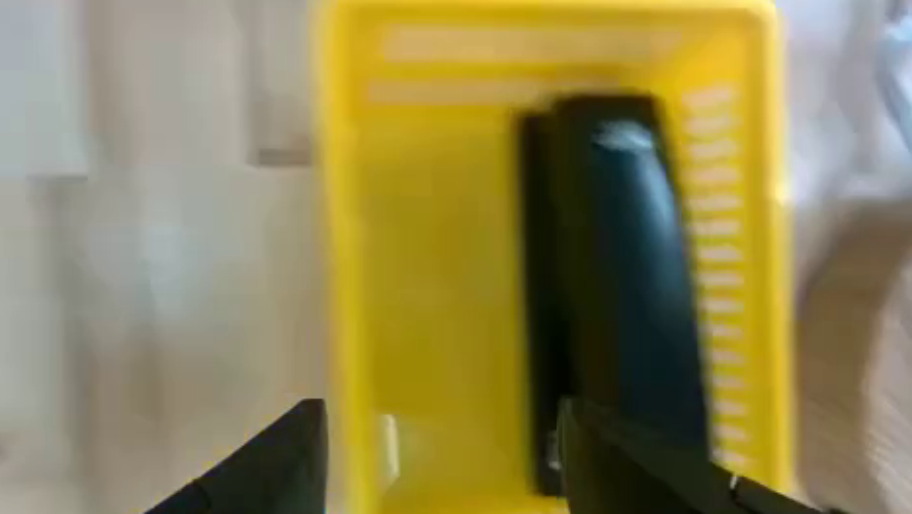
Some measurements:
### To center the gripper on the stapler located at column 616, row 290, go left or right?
right

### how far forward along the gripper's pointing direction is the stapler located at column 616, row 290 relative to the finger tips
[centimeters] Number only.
6.0

